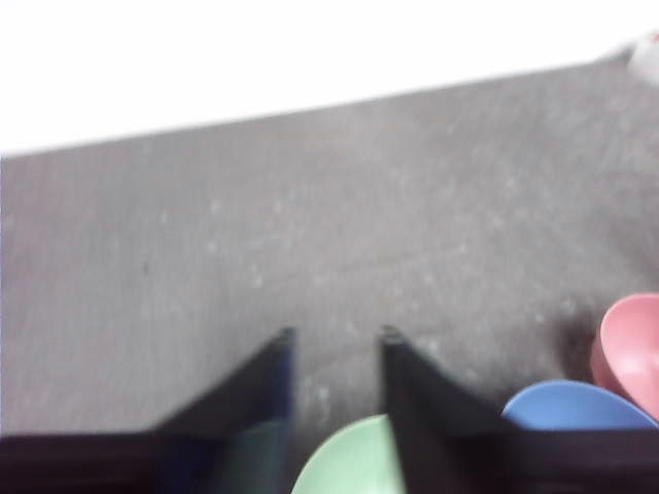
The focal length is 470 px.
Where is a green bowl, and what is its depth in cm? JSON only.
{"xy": [351, 464], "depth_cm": 37.1}
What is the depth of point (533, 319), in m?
0.524
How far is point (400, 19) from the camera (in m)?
0.767
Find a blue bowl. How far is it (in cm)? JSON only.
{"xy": [576, 407], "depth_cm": 40.9}
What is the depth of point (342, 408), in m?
0.443
